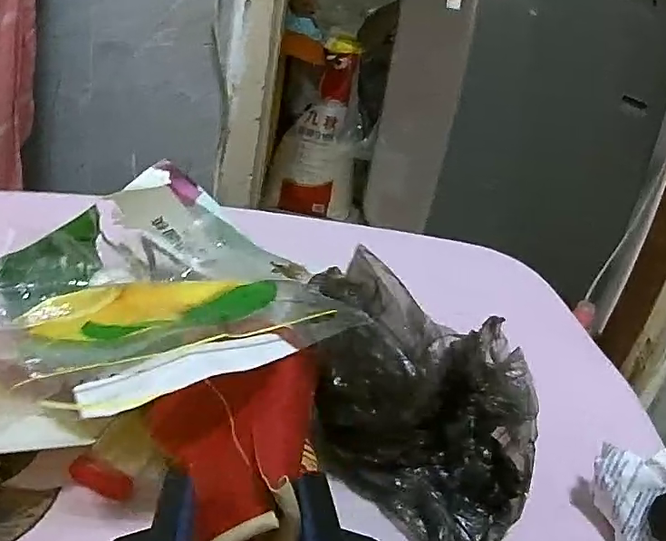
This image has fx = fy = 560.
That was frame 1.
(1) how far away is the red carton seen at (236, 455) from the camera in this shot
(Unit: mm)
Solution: 124 millimetres.
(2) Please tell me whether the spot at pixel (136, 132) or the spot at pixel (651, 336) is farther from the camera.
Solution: The spot at pixel (651, 336).
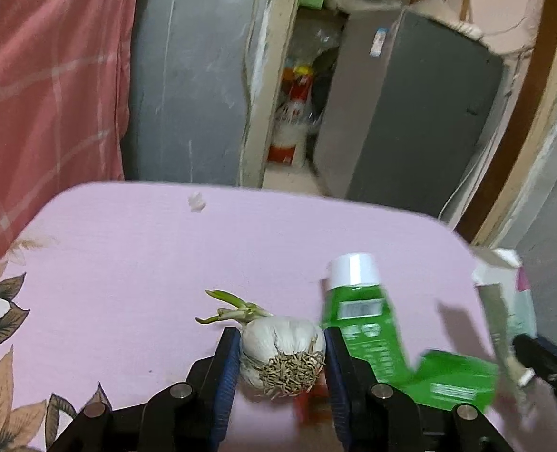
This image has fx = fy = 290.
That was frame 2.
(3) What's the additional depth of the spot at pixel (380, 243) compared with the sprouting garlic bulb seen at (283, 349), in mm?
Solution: 150 millimetres.
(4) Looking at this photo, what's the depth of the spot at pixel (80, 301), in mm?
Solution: 145 millimetres.
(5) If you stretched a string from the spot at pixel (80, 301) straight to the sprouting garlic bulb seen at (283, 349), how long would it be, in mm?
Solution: 133 millimetres.
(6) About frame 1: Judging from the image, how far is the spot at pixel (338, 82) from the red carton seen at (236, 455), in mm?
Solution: 1489 millimetres.
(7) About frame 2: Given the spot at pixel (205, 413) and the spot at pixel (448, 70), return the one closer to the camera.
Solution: The spot at pixel (205, 413).
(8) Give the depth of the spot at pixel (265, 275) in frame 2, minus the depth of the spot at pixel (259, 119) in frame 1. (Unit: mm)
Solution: -441 millimetres.
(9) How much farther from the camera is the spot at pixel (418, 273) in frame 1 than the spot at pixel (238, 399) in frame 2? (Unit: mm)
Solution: 219 millimetres.
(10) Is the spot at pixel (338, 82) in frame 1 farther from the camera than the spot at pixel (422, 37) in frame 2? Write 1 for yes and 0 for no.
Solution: 1
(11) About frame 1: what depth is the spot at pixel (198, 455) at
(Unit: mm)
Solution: 127 millimetres.
